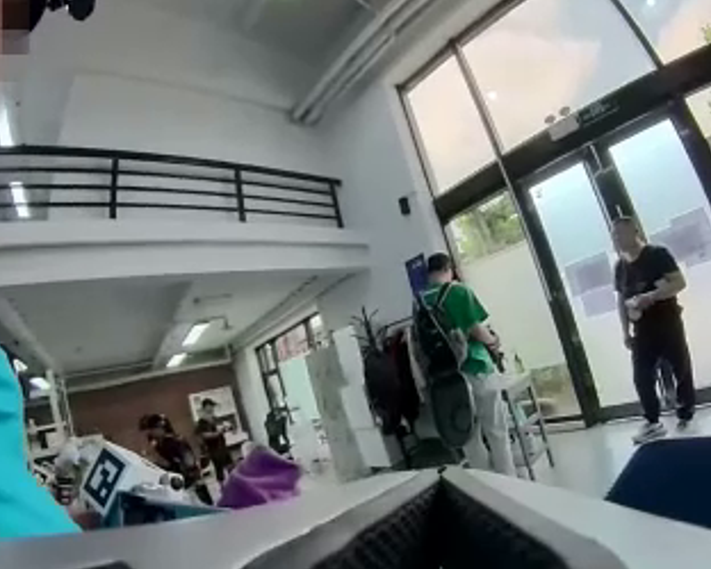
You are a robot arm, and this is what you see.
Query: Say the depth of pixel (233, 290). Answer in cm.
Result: Around 482.6 cm
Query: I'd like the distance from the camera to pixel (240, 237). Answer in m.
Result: Around 3.437 m
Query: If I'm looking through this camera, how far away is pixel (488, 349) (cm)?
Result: Around 213.2 cm
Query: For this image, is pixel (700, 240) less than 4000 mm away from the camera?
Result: Yes
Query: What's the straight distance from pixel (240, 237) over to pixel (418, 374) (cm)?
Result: Around 218.5 cm
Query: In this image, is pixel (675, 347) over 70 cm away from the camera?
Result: Yes
